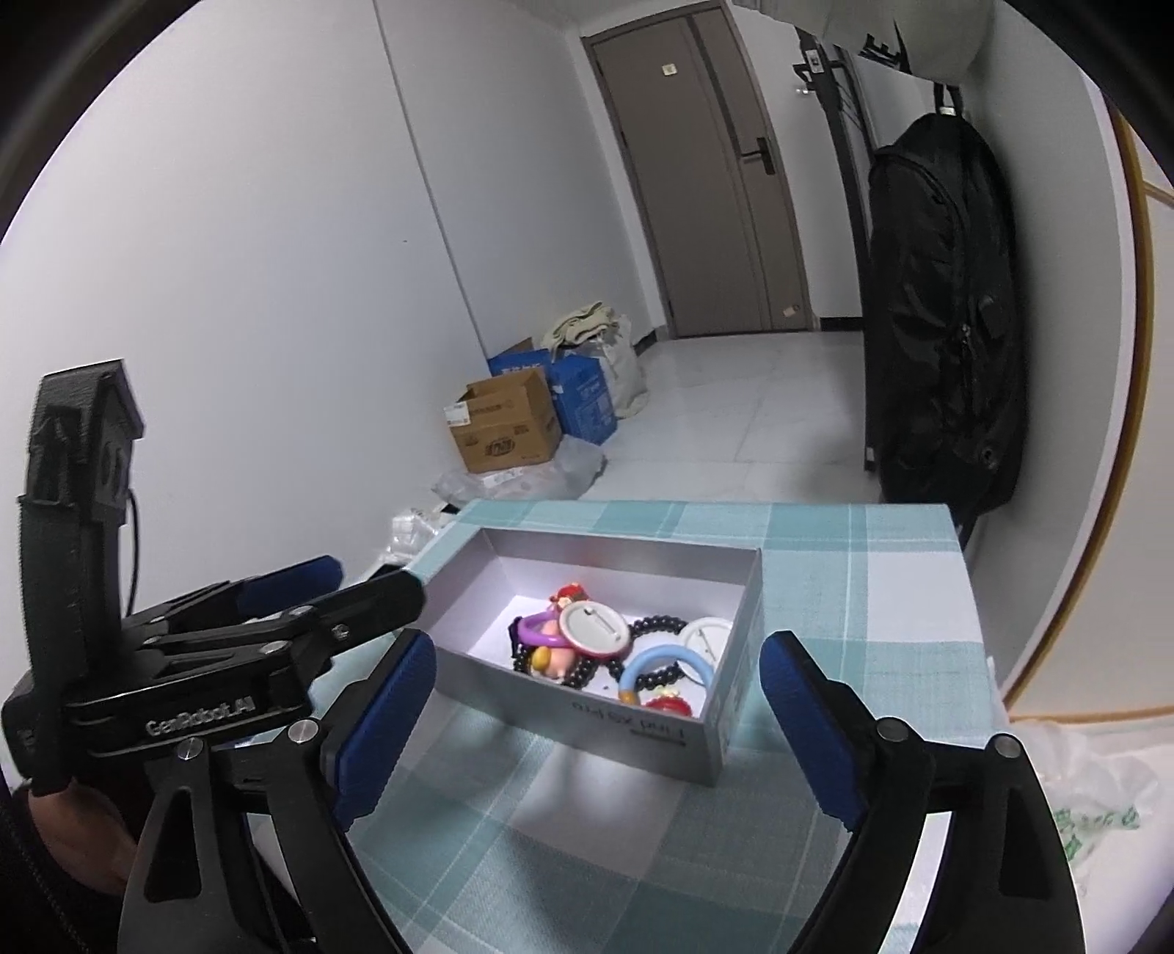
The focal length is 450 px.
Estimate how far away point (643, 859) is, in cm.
14.8
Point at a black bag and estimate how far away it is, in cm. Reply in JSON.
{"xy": [943, 323], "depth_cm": 28.9}
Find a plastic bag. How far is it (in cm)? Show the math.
Pixel: (564, 478)
Endpoints: (452, 503), (604, 457)
Size in the image = √((604 − 452)² + (503 − 457)²) = 159 px
Physical size ≈ 46.1 cm
Distance from the camera = focal length × physical size ÷ size in the image = 450 × 46.1 ÷ 159 = 130.5 cm
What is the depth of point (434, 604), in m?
0.260
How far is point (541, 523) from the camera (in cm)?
40.1
